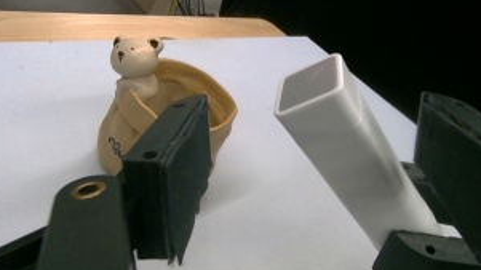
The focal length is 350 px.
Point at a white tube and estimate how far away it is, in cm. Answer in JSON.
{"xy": [321, 112], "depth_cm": 8.9}
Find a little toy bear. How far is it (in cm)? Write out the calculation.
Position in the image: (133, 58)
Edge pixels: (132, 90), (138, 39)
Apparent span = sqrt((138 - 132)^2 + (90 - 39)^2) = 51 px
Physical span: about 3.0 cm
Depth = focal length * physical span / apparent span = 350 * 3.0 / 51 = 20.6 cm
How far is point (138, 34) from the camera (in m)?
0.448
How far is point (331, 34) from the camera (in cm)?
145.7
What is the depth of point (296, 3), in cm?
158.6
